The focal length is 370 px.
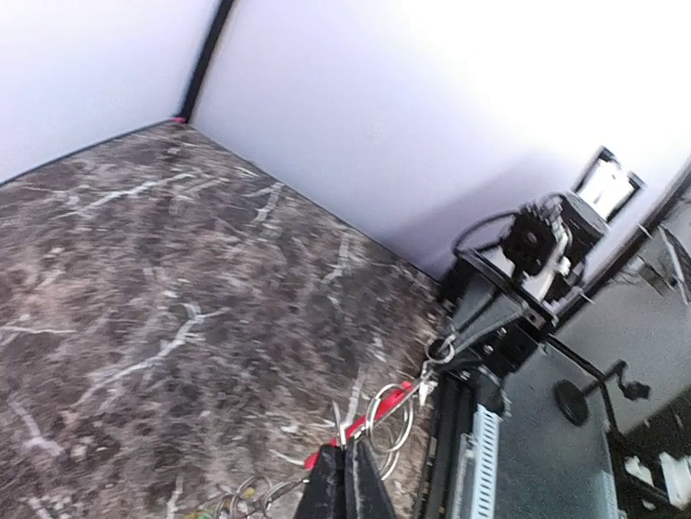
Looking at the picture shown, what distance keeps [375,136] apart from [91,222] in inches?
21.40

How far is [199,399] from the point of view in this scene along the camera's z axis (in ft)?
1.143

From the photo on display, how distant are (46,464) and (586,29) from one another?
0.967 m

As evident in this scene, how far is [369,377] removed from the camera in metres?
0.479

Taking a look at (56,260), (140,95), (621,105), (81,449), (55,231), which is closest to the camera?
(81,449)

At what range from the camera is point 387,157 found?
733 mm

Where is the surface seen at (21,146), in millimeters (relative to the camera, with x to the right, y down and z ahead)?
(-491, -178, 412)

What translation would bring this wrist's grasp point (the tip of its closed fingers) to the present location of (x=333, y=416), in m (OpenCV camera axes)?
(-0.006, 0.127, 0.316)

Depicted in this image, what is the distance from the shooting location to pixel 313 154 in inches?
30.69

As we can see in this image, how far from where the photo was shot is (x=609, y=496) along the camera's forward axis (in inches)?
18.98

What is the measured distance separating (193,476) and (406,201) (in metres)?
0.641

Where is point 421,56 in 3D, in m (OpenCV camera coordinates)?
(0.161, -0.385, 0.615)

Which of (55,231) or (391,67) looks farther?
(391,67)

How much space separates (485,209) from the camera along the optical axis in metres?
0.717

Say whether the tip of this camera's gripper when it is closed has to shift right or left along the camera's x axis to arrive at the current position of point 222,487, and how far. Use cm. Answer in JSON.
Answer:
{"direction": "left", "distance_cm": 10.9}

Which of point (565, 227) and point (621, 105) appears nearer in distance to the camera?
point (565, 227)

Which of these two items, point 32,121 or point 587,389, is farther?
point 587,389

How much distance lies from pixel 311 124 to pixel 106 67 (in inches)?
16.93

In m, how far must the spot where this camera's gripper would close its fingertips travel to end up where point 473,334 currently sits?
0.174

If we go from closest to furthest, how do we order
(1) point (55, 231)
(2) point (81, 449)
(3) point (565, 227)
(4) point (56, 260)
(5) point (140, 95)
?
(3) point (565, 227)
(2) point (81, 449)
(4) point (56, 260)
(1) point (55, 231)
(5) point (140, 95)

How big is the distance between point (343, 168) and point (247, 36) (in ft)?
1.203

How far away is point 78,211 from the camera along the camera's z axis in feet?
1.432

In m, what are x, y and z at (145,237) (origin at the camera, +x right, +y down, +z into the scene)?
(-0.265, -0.033, 0.468)

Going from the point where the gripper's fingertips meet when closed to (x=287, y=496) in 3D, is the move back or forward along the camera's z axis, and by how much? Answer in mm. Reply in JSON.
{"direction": "forward", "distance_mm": 221}

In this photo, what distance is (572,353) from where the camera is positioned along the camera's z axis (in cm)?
83.0

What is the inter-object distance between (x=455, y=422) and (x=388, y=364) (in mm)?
132

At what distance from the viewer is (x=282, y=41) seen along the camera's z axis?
2.222ft
